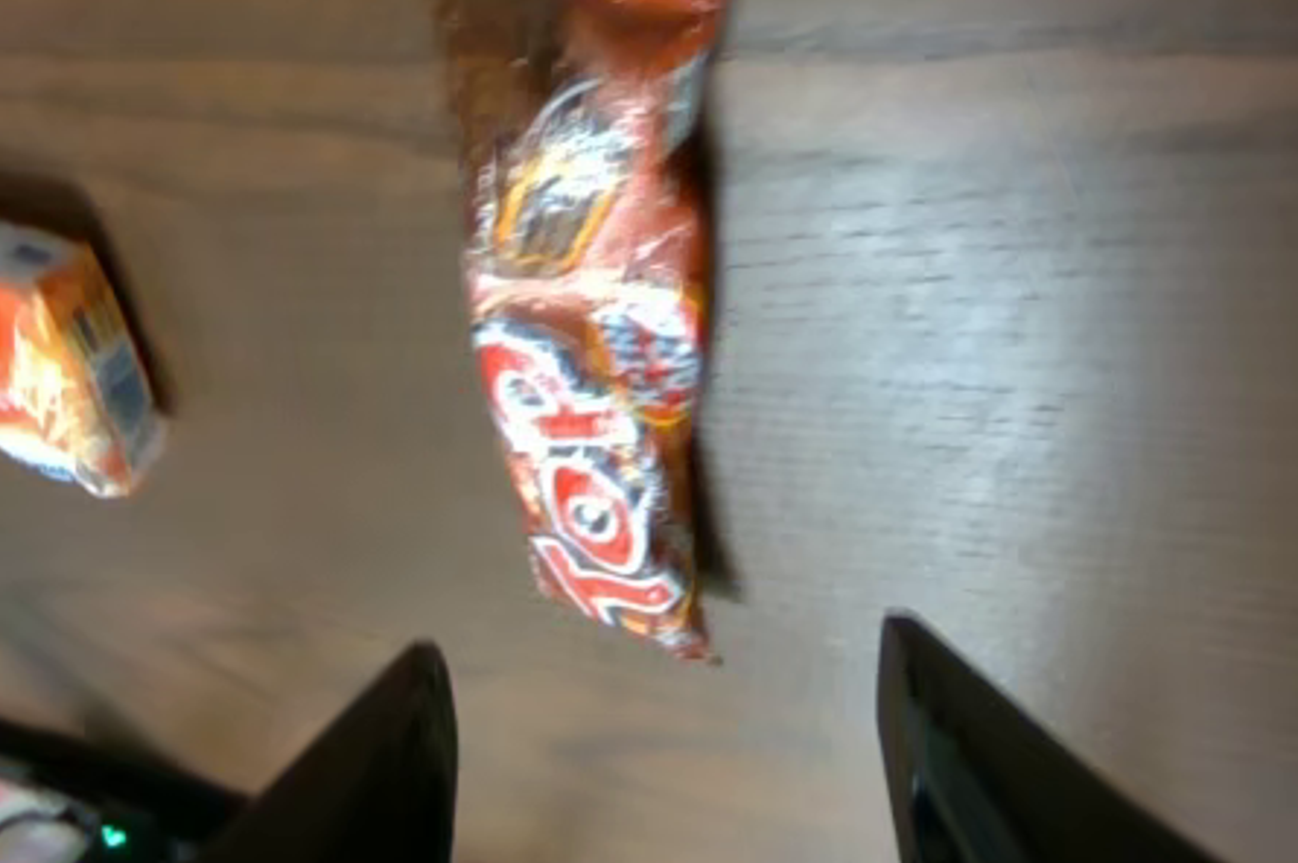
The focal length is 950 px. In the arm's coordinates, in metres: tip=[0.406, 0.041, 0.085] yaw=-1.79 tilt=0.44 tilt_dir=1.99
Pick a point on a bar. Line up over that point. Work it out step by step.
Bar: at (584, 333)
Spot straight below the gripper: (832, 231)
Error right in the picture ≈ -0.038 m
Error up in the picture ≈ -0.019 m
Picture right, in the arm's axes = (cos(yaw), sin(yaw)) = (cos(-1.79), sin(-1.79)) = (-0.217, -0.976)
Picture up, in the arm's axes = (-sin(yaw), cos(yaw)) = (0.976, -0.217)
Move = error right × picture right + error up × picture up = -0.038 × (-0.217, -0.976) + (-0.019) × (0.976, -0.217) = (-0.010, 0.041) m
New position = tip + move = (0.406, 0.041) + (-0.010, 0.041) = (0.396, 0.082) m
Length of the move = √((-0.010)² + 0.041²) = 0.042 m
Lined up to begin with (within 0.02 m)? 0.042 ≥ 0.02, so no
